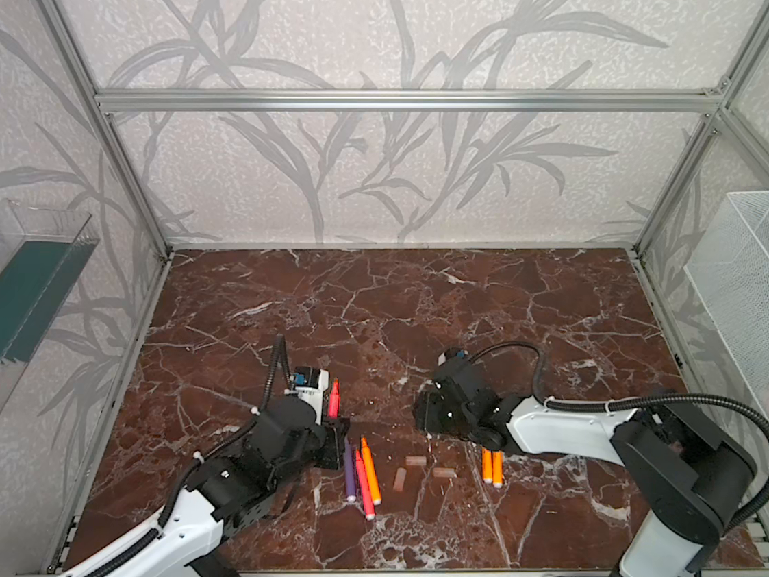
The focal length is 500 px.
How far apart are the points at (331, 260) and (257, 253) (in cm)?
18.5
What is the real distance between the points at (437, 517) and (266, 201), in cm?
76.8
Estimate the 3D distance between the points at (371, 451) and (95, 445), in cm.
53.5
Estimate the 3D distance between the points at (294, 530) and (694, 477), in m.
0.60
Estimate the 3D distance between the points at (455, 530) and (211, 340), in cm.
60.8
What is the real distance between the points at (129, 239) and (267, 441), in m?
0.75
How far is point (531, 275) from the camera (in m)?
1.19
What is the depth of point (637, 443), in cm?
48.4
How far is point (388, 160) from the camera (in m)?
1.10
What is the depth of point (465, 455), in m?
0.91
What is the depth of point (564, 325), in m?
1.09
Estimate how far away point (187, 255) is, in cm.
123.1
